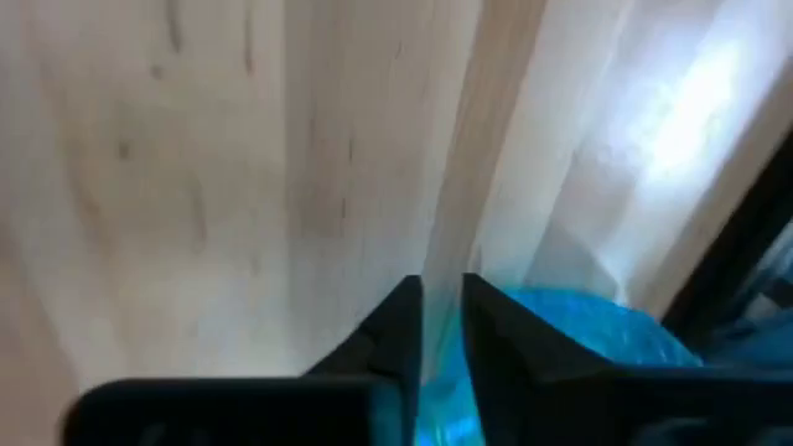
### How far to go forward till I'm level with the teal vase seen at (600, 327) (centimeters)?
2.7

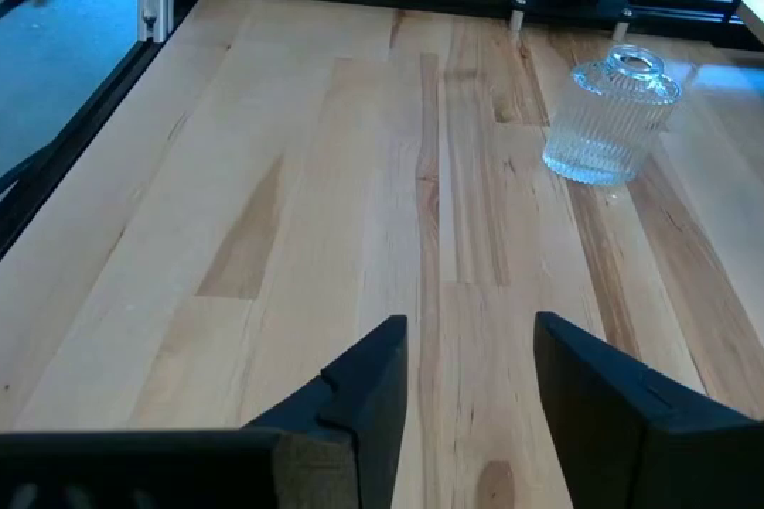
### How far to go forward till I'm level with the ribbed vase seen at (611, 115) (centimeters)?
19.8

